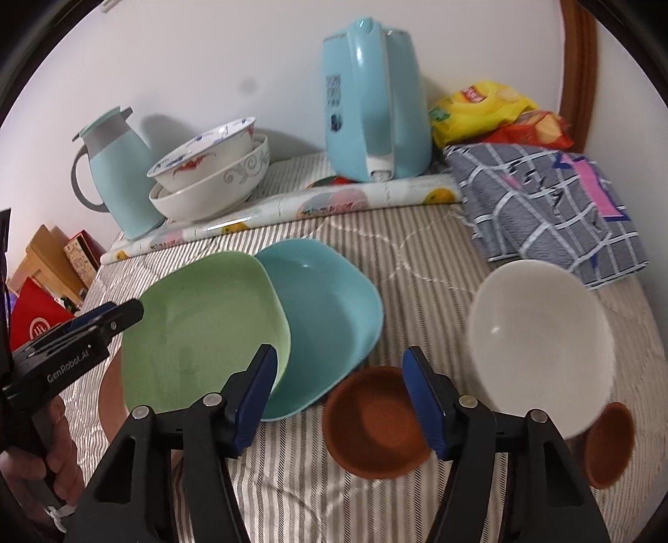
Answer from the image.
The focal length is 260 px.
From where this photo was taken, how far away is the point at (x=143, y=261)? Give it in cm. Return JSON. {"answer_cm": 32.1}
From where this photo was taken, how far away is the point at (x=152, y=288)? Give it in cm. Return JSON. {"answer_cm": 18.3}
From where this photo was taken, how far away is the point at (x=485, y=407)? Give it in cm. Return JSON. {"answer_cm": 6.8}
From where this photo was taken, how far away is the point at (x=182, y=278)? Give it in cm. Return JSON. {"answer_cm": 19.4}
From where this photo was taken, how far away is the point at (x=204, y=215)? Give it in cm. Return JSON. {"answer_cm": 29.1}
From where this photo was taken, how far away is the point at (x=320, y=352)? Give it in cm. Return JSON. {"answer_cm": 19.0}
